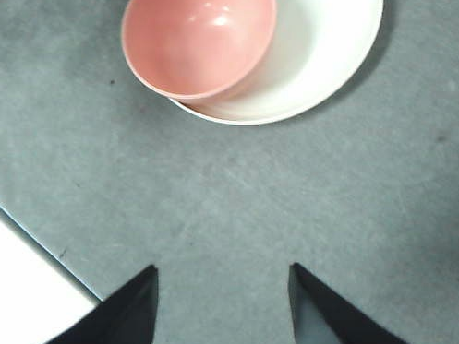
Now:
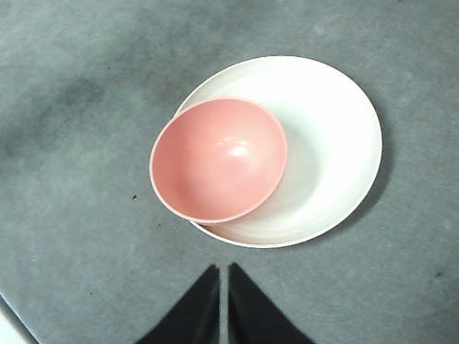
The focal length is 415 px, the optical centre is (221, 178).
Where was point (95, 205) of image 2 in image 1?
[71, 94]
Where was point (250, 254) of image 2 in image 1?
[241, 133]
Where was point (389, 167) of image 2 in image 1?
[390, 26]
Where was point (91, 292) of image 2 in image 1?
[78, 184]
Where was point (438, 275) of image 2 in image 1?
[440, 139]
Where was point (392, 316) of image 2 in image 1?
[390, 185]
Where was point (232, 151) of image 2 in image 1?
[214, 20]
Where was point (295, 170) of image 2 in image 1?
[287, 38]
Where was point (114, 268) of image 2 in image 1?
[99, 158]
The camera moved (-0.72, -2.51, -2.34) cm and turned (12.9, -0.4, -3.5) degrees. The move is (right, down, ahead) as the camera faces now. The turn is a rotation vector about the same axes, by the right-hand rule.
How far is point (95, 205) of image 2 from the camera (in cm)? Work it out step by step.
Match in image 1: (71, 94)
Lens distortion: small
Without the rotation = (71, 94) rotated by (-12.9, 0.4, 3.5) degrees = (80, 180)
Parallax in y = 180 − 205 = -25 px
Pixels from centre = 180 − 178 = 2 px
Depth = (focal length × move down − pixels from centre × move ahead) ÷ parallax = (415 × (-2.51) − 2 × (-2.34)) ÷ (-25) = (-1041.65 − (-4.68)) ÷ (-25) = -1036.97 ÷ (-25) = 41.5 cm
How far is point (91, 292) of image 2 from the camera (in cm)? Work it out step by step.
Match in image 1: (78, 184)
Lens distortion: small
Without the rotation = (78, 184) rotated by (-12.9, 0.4, 3.5) degrees = (74, 270)
Parallax in y = 270 − 292 = -22 px
Pixels from centre = 270 − 178 = 92 px
Depth = (focal length × move down − pixels from centre × move ahead) ÷ parallax = (415 × (-2.51) − 92 × (-2.34)) ÷ (-22) = (-1041.65 − (-215.28)) ÷ (-22) = -826.37 ÷ (-22) = 37.6 cm
